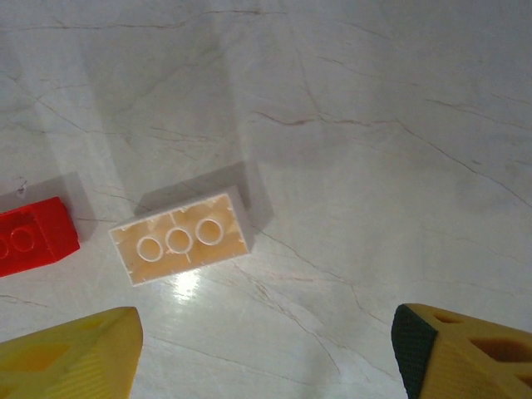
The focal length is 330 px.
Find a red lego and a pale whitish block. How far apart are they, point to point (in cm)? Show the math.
Red lego: pixel (37, 232), depth ≈ 16.6 cm
Pale whitish block: pixel (205, 230), depth ≈ 15.6 cm
Difference in the image plane ≈ 8.8 cm
Depth difference = 16.6 − 15.6 = 1.0 cm
Distance = √(difference in the image plane² + depth difference²) = √(8.8² + 1.0²) = 8.9 cm
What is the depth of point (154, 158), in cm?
17.1
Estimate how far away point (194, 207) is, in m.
0.154
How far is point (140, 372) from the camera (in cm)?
20.5
